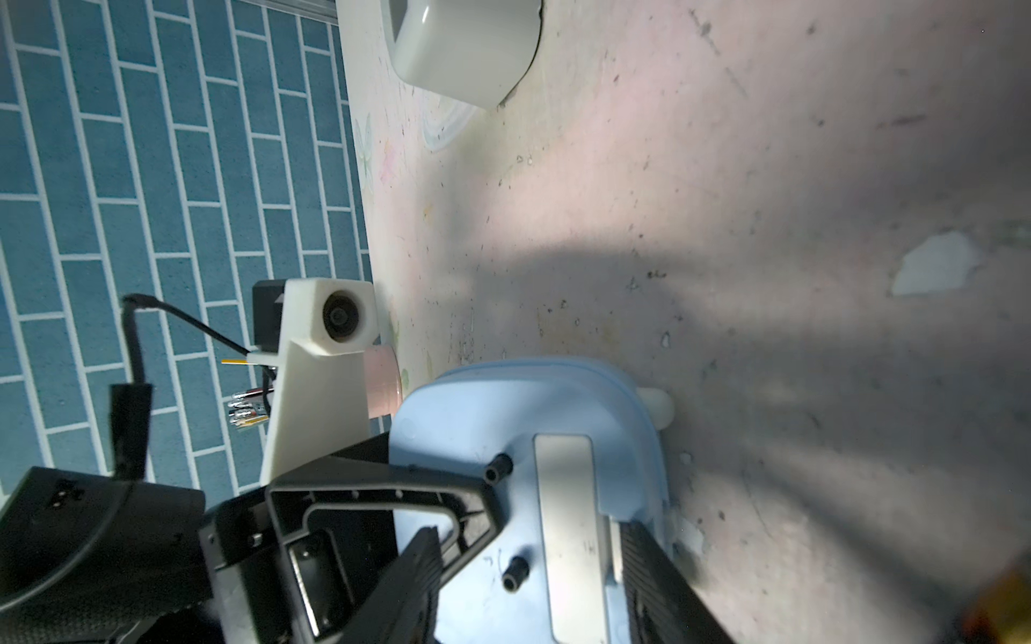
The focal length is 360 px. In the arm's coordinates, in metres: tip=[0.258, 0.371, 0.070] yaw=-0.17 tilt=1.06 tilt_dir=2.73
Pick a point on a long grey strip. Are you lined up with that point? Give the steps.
Long grey strip: at (568, 529)
Where the gripper would land if it went straight down: (541, 532)
Gap right in the image ≈ 0.006 m
Gap up in the image ≈ 0.003 m
Image right, in the arm's axes = (cos(yaw), sin(yaw)) = (cos(-0.17), sin(-0.17)) = (0.986, -0.169)
Image up, in the arm's axes = (-sin(yaw), cos(yaw)) = (0.169, 0.986)
Move = gap right · image right + gap up · image up = 0.006 · (0.986, -0.169) + 0.003 · (0.169, 0.986) = (0.006, 0.002) m
Goal = tip + move = (0.258, 0.371) + (0.006, 0.002) = (0.264, 0.373) m
Distance to move = √(0.006² + 0.002²) = 0.006 m
Lined up (within 0.02 m)? 0.006 < 0.02, so yes
